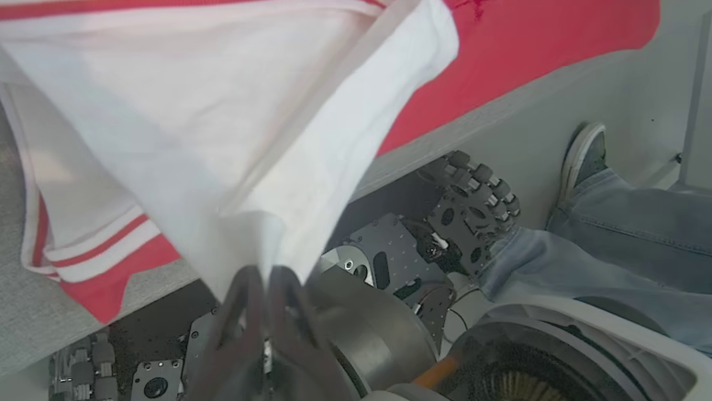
I need to know which of the white cotton sleeve at column 203, row 125 and the surface at column 405, row 308 is farther from the camera. Tell me briefly. the surface at column 405, row 308
Which one is deeper in the image, the surface at column 59, row 34 or the surface at column 561, row 126? Tell me briefly. Probably the surface at column 561, row 126.
what is distance of the surface at column 683, row 53 to the camera
Roughly is fine. Answer in a sentence. It's about 131 cm away.
Work out how far the surface at column 72, row 26 is from the camera's viewpoint. Roughly is fine. Tell me briefly. Depth: 12 cm.
farther from camera: the surface at column 692, row 285 or the surface at column 362, row 267? Answer in a sentence. It would be the surface at column 692, row 285.
